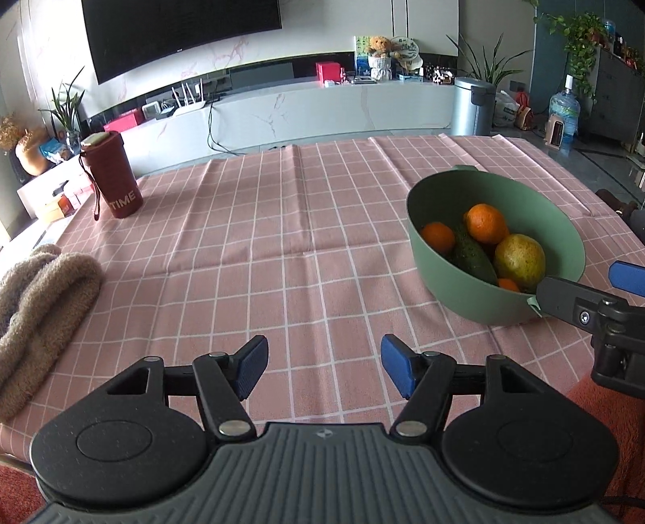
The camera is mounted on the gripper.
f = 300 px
Say whether the spot at pixel [183, 283] is located less than 47 cm from the camera that shot this. Return a boolean. true
Give the pixel coordinates of a dark red tumbler marked TIME. [115, 177]
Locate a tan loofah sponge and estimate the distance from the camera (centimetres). I don't see a tan loofah sponge.
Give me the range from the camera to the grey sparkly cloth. I don't see a grey sparkly cloth.
